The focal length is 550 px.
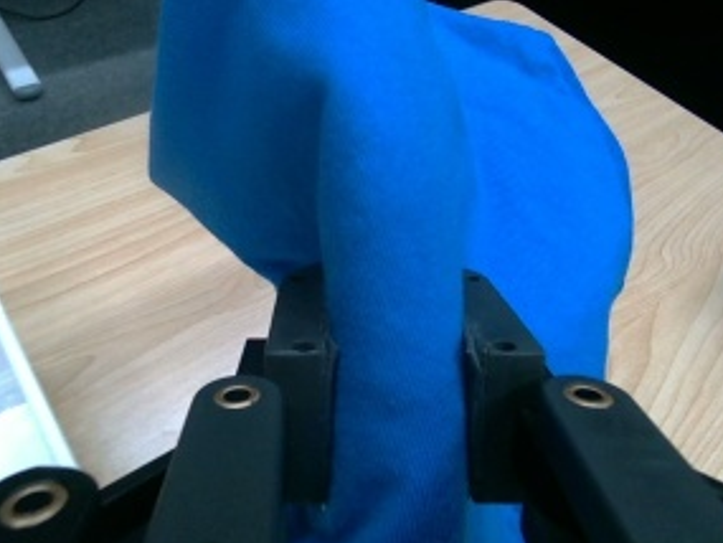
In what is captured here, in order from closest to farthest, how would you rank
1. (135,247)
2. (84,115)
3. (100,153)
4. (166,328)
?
(166,328), (135,247), (100,153), (84,115)

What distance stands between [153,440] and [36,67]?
146.7 cm

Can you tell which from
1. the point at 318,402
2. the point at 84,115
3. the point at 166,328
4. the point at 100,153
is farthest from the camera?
the point at 84,115

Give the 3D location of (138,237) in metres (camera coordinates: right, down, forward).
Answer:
(-0.141, -0.021, 0.338)

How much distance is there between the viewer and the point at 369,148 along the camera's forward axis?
80mm

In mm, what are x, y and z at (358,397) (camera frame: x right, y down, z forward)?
(-1, 19, 82)

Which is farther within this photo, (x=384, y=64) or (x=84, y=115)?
(x=84, y=115)

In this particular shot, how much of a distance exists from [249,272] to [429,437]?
266 millimetres

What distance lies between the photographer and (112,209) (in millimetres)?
347

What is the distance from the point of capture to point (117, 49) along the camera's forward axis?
1.47 metres

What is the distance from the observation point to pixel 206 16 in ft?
0.29

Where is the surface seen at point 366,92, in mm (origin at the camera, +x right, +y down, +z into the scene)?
(1, -26, 80)

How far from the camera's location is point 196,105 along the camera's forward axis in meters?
0.10

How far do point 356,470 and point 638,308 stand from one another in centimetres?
33.3

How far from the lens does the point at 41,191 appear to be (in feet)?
1.14

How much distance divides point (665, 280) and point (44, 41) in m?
1.63

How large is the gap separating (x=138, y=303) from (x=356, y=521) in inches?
10.36

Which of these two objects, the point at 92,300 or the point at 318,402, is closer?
the point at 318,402

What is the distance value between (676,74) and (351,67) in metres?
0.71

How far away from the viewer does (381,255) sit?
3.20 inches

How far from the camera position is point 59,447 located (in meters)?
0.18

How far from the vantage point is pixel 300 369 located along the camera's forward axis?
7.6cm

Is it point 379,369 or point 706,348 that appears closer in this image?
point 379,369
